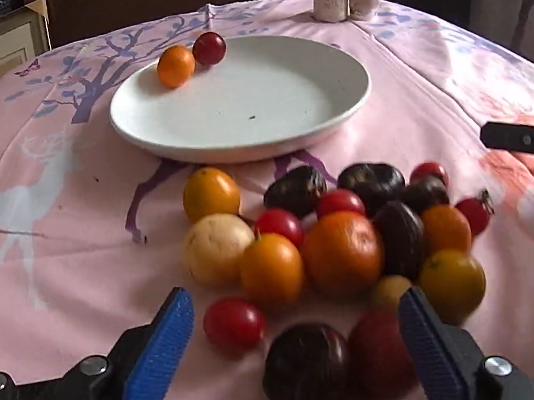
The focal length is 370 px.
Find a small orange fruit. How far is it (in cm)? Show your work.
Pixel: (341, 249)
Opposite edges: (324, 217), (362, 293)
Span in pixels = √((362 − 324)² + (293 − 217)²) = 85 px
Actual span ≈ 4.4 cm
Depth = focal length × actual span / span in pixels = 370 × 4.4 / 85 = 19.2 cm
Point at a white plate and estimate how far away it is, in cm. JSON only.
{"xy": [275, 96], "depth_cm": 36.5}
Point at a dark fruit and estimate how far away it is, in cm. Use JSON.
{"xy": [308, 361], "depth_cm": 13.6}
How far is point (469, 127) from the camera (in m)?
0.33
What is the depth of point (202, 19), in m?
0.63
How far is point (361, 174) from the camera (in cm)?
25.1
